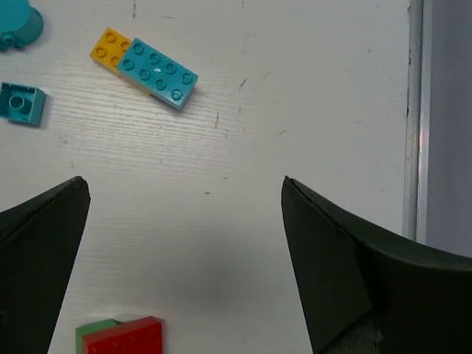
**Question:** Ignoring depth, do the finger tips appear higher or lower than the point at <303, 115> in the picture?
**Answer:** Lower

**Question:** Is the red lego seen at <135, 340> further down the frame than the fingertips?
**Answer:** Yes

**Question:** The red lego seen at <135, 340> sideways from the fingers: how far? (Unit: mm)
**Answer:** Left 46 mm

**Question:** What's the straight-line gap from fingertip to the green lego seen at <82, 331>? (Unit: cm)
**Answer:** Roughly 23 cm

